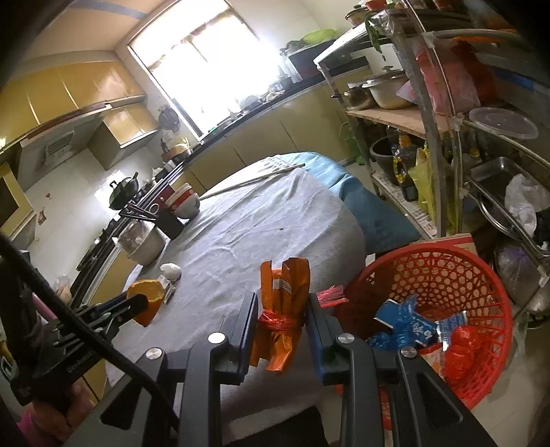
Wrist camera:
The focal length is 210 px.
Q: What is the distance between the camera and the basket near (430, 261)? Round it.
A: About 25cm from the camera.
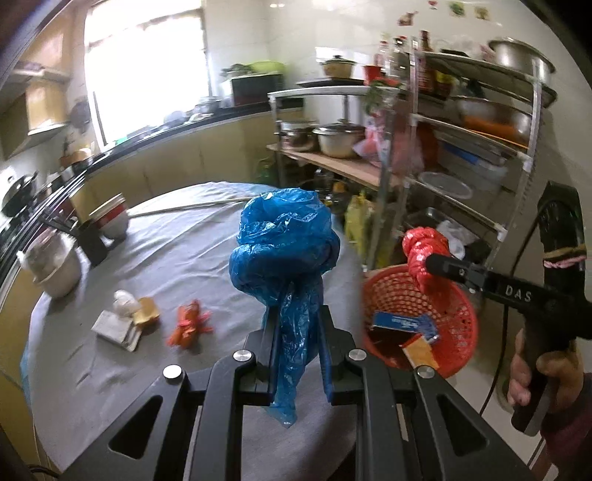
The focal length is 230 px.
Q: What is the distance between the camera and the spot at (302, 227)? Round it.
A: About 11cm from the camera.
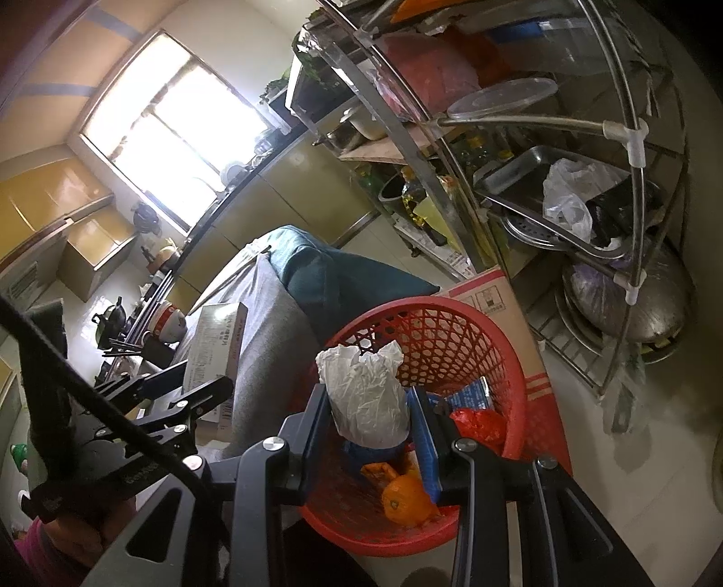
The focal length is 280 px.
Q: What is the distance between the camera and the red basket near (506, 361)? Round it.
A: About 18cm from the camera.
